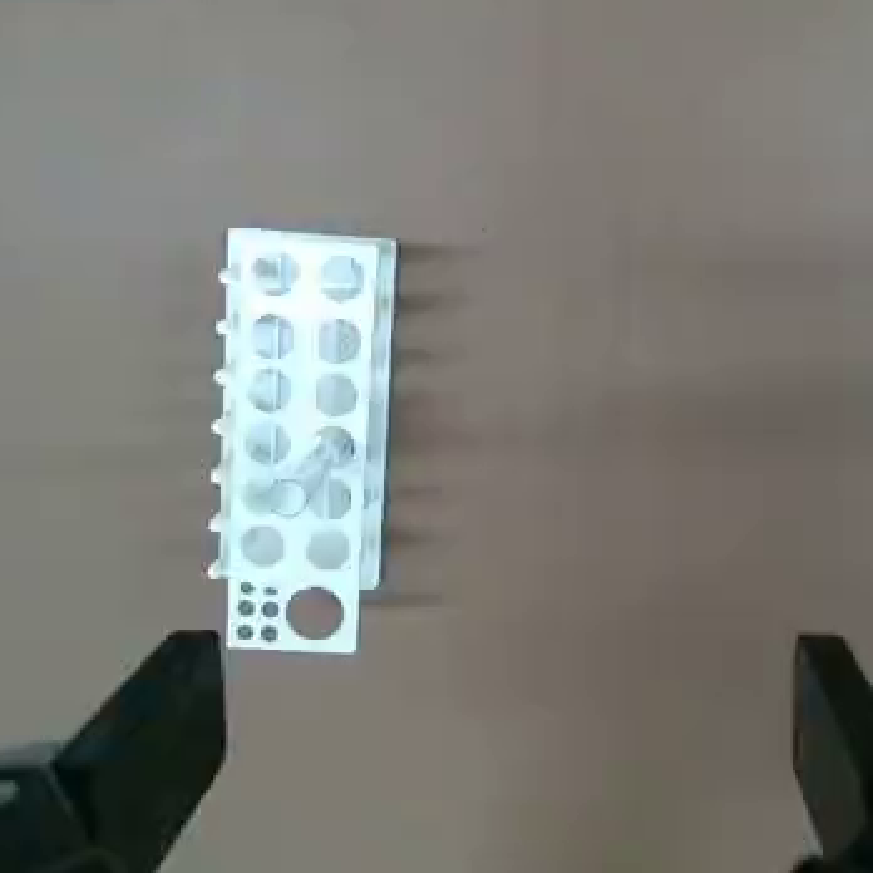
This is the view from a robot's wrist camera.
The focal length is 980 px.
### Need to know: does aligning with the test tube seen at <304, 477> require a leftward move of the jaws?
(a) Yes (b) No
a

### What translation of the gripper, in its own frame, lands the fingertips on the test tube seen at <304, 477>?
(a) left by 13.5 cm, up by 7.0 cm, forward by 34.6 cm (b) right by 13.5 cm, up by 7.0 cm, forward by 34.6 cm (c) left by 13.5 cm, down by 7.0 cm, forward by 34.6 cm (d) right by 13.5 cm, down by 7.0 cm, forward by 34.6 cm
c

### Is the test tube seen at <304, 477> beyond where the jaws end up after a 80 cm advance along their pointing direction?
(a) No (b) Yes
a

